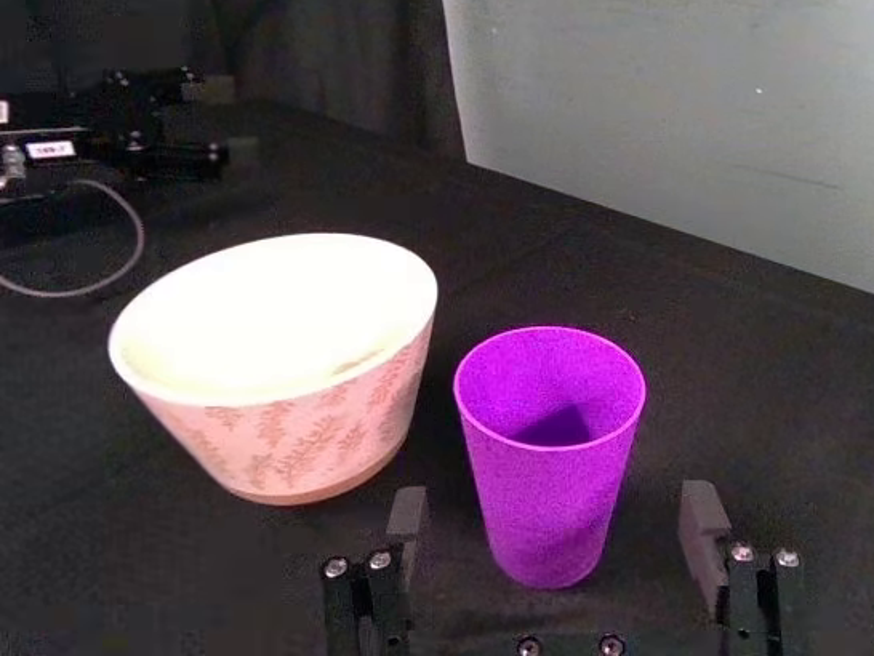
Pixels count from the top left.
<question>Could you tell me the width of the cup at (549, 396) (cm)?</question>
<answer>5.5 cm</answer>
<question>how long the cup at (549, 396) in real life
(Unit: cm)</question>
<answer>9.6 cm</answer>
